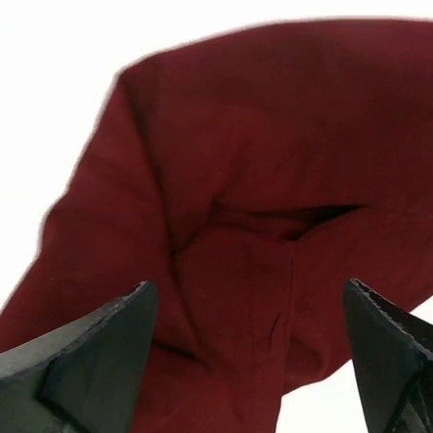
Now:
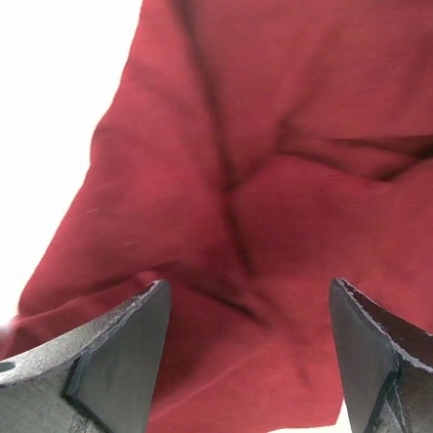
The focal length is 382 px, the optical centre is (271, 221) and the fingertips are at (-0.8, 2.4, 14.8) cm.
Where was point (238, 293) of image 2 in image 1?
[182, 341]
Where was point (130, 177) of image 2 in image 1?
[87, 249]
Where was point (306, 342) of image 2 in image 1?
[240, 381]
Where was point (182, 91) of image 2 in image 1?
[136, 180]
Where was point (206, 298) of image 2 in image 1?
[156, 347]
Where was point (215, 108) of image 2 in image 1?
[162, 191]
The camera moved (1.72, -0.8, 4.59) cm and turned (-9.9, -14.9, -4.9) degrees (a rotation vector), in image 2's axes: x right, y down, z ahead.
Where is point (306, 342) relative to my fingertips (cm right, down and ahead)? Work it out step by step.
Same point in image 1: (240, 381)
Lens distortion: small
With the camera's turn undone = (240, 381) rotated by (9.9, 14.9, 4.9) degrees = (329, 310)
Shift in y = 310 - 342 = -32 px
Pixels from centre = 310 - 221 = 89 px
Depth = (focal length · move down - pixels from centre · move ahead) / shift = (382 · (-0.8) - 89 · 4.59) / (-32) = (-305.6 - 408.51) / (-32) = -714.11 / (-32) = 22.3 cm
Right of the camera = (x - centre x) · depth / focal length = (306 - 271) · 22.3 / 382 = 2.0 cm
Down from the camera = (y - centre y) · depth / focal length = (342 - 221) · 22.3 / 382 = 7.1 cm
From the fingertips = (right, down, depth) - fingertips = (2.0, 7.1, 22.3) - (-0.8, 2.4, 14.8) = (2.8, 4.7, 7.5) cm
Would the fingertips close on that exact spot? no
